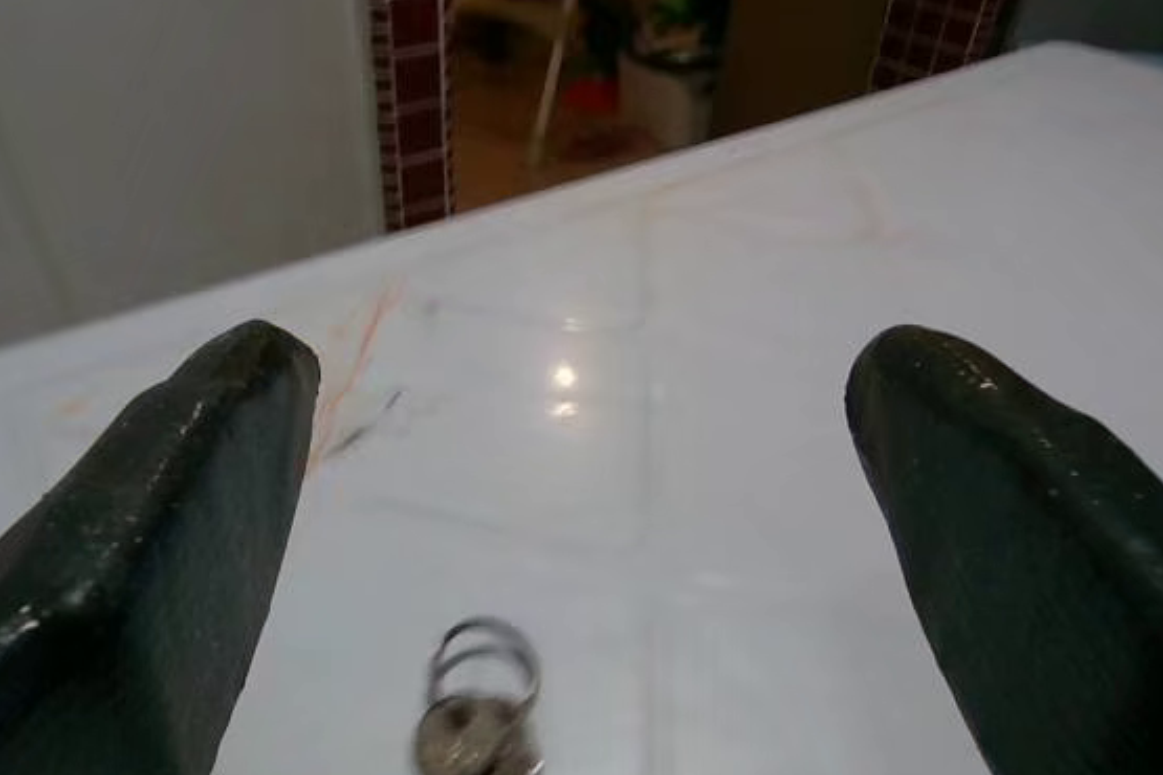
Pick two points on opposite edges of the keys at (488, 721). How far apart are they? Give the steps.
Actual size ≈ 2.7 cm
Edges: (420, 721), (529, 721)
Apparent size = 529 − 420 = 109 px
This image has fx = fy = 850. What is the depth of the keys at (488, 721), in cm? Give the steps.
Distance from the camera = focal length × actual size / apparent size = 850 × 2.7 / 109 = 21.1 cm
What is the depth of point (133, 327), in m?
0.340
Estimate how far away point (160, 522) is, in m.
0.063
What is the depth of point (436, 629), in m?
0.230
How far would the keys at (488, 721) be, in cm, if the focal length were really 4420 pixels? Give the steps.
Distance from the camera = focal length × actual size / apparent size = 4420 × 2.7 / 109 = 109.5 cm
